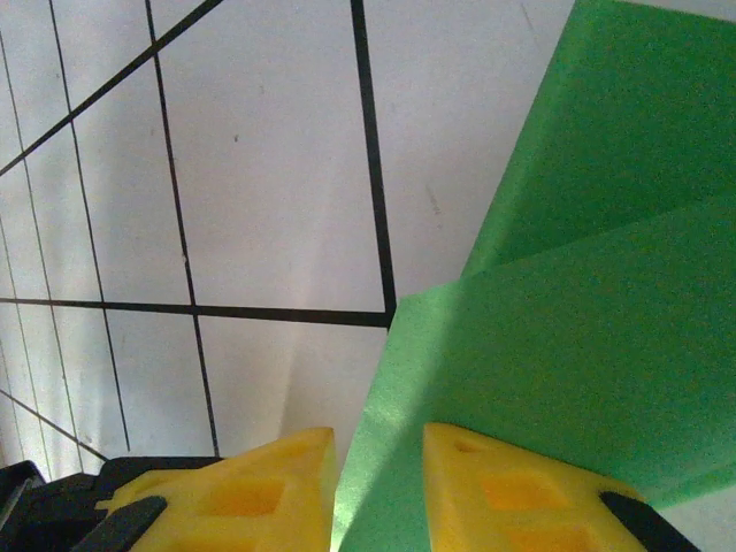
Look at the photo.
Report the depth value at pixel (694,362). [inches] -> 2.5
Say how far pixel (606,452) is from pixel (613,182). [inches] -> 1.7
Pixel (698,430) from pixel (82,455), distance? [inches] -> 14.7
How far does the camera sit from pixel (698,430)? [inches] -> 2.5
farther from camera: pixel (380,147) or pixel (159,421)? -> pixel (159,421)
What's the depth to pixel (82,455)? [inches] -> 12.6
